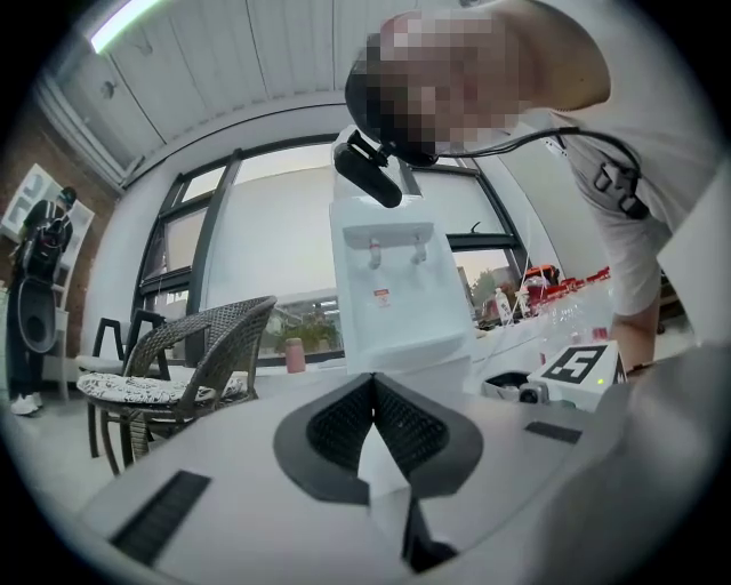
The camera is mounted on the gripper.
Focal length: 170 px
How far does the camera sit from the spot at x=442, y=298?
I'd say 41 cm.

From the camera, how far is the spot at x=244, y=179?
Estimated at 133 cm.

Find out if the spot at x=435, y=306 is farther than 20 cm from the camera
Yes

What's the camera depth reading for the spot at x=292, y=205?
The camera is 124 cm from the spot at x=292, y=205.

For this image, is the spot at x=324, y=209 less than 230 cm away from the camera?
Yes

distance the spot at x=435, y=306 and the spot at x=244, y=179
204 cm or so.

